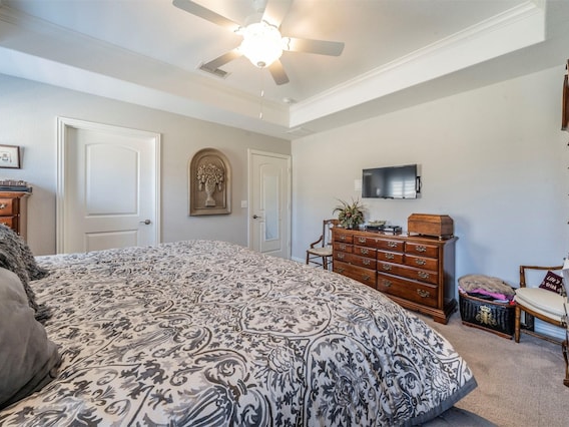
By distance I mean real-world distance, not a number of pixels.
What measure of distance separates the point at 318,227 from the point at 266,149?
1.67m

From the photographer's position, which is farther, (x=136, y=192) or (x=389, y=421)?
(x=136, y=192)

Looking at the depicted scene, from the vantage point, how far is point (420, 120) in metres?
3.09

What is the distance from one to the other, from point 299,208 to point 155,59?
314 centimetres

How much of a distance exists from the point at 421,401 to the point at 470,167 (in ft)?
8.58

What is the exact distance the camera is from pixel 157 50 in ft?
8.04

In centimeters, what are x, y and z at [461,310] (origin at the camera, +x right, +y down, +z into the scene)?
(174, 95, 246)

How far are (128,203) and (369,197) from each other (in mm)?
3261

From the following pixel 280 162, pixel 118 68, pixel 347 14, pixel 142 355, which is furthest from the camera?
pixel 280 162

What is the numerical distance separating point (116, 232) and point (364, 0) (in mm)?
3497

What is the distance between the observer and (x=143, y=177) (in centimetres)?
327

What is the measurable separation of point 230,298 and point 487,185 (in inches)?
113

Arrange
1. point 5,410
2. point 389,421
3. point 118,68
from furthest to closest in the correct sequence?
point 118,68, point 389,421, point 5,410

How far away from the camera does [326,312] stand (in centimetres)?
94

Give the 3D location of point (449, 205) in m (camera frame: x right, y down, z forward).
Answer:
(1.90, -0.09, 2.88)

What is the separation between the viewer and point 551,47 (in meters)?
1.98

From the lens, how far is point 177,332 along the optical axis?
2.60 ft

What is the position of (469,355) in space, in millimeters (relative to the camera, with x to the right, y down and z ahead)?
(1452, 1112, 1964)

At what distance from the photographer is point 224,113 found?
3.41m

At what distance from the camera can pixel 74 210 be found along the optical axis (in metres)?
2.83

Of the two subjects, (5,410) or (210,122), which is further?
(210,122)

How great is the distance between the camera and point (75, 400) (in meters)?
0.53
